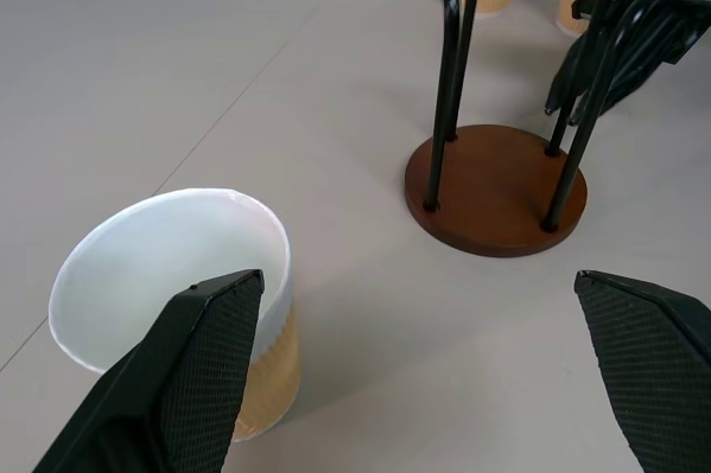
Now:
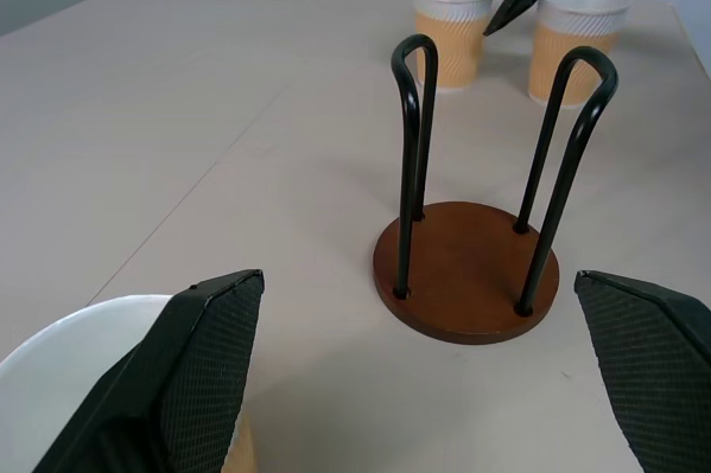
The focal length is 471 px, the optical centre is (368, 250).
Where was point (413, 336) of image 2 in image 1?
[442, 248]
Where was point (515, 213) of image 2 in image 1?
[547, 138]
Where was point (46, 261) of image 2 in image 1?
[92, 175]
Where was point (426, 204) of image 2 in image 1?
[459, 126]
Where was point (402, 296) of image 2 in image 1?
[432, 210]
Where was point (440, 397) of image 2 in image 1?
[467, 303]
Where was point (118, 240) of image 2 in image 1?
[158, 157]
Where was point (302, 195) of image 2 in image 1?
[334, 116]
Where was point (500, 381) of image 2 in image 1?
[523, 290]
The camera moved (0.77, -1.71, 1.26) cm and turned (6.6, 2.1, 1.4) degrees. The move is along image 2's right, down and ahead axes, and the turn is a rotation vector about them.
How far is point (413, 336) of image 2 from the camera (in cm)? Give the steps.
In image 1: (442, 248)
Lens distortion: small
Without the rotation = (442, 248) rotated by (-6.6, -2.1, -1.4) degrees = (425, 301)
Shift in y = 301 - 336 = -35 px
Pixels from centre = 301 - 250 = 51 px
Depth = (focal length × move down - pixels from centre × move ahead) / shift = (471 × (-1.71) - 51 × 1.26) / (-35) = (-805.41 - 64.26) / (-35) = -869.67 / (-35) = 24.8 cm
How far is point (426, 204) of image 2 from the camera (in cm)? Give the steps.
In image 1: (459, 126)
Lens distortion: small
Without the rotation = (459, 126) rotated by (-6.6, -2.1, -1.4) degrees = (437, 181)
Shift in y = 181 - 204 = -23 px
Pixels from centre = 181 - 250 = -69 px
Depth = (focal length × move down - pixels from centre × move ahead) / shift = (471 × (-1.71) - (-69) × 1.26) / (-23) = (-805.41 - (-86.94)) / (-23) = -718.47 / (-23) = 31.2 cm
